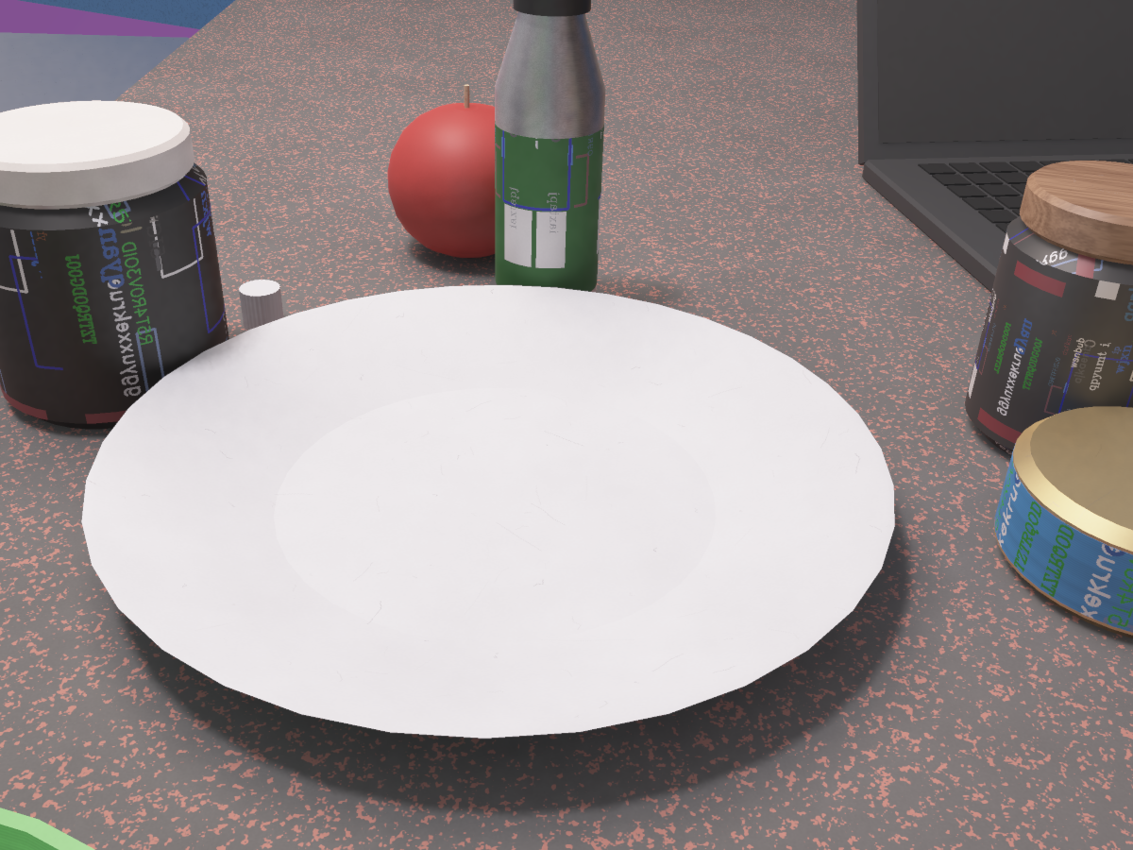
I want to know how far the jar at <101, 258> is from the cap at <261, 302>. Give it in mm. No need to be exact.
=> 101 mm
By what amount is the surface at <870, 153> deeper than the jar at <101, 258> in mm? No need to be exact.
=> 291 mm
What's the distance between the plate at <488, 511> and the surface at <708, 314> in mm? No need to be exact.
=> 182 mm
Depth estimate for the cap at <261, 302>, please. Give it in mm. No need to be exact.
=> 470 mm
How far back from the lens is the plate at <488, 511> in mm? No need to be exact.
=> 366 mm
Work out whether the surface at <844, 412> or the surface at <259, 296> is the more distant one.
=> the surface at <259, 296>
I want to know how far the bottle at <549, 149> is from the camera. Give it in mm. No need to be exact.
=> 443 mm
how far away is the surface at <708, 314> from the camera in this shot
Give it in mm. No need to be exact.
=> 505 mm
